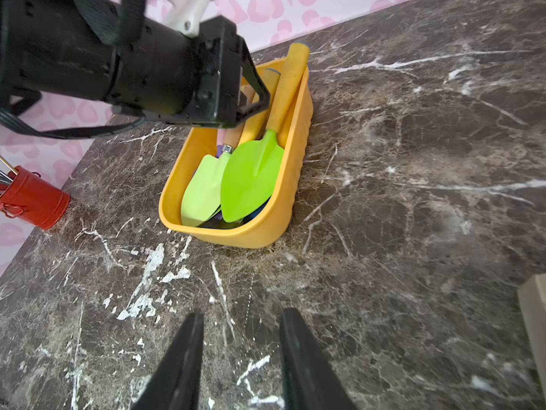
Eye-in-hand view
Operator: Is the longest yellow handle near x=297, y=58 sitting left or right of the fingertips?
Robot: right
Operator: Still short of the longest yellow handle near x=297, y=58 after the jaws advance 40 centimetres straight ahead? Yes or no?
Robot: no
